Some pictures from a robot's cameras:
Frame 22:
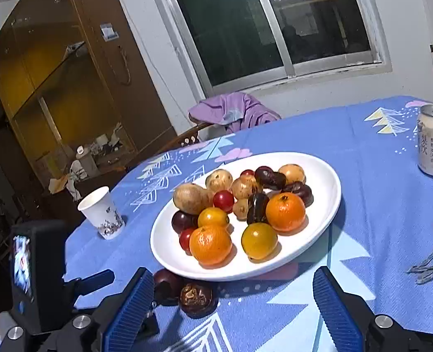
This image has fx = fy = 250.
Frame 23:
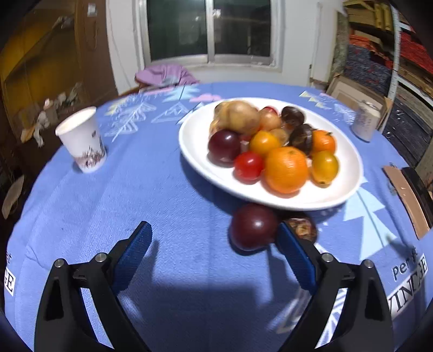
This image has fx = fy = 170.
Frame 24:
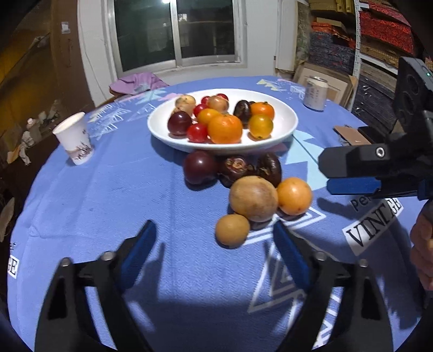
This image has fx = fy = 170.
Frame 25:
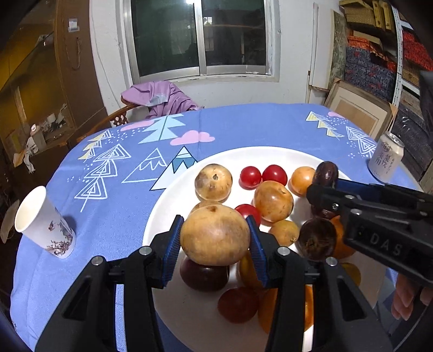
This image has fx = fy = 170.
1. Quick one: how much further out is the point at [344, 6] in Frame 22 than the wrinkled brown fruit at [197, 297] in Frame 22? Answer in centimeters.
approximately 85.2 centimeters
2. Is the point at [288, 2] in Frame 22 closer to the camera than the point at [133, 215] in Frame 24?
no
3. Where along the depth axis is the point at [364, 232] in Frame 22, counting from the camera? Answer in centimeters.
approximately 23.7 centimeters
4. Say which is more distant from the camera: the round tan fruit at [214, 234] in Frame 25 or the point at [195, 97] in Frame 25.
the point at [195, 97] in Frame 25
